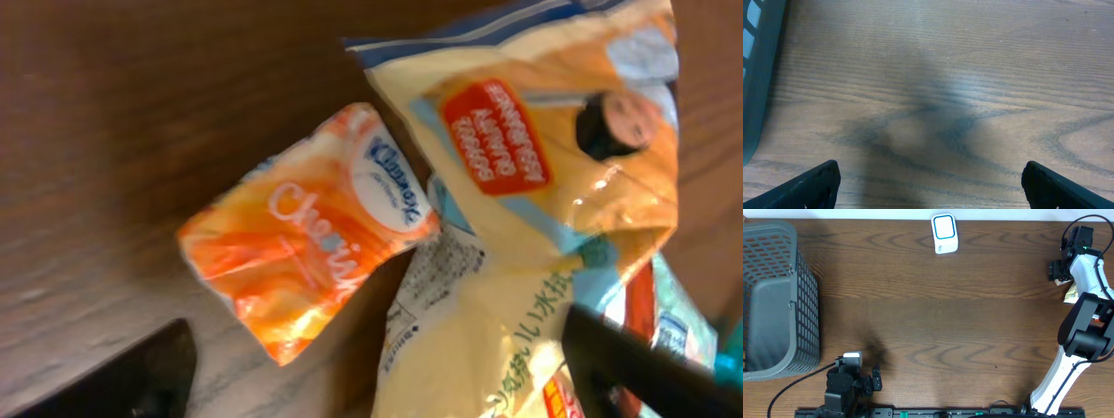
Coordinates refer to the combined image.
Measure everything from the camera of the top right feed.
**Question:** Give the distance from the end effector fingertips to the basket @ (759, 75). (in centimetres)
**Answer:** My estimate: 21.0 cm.

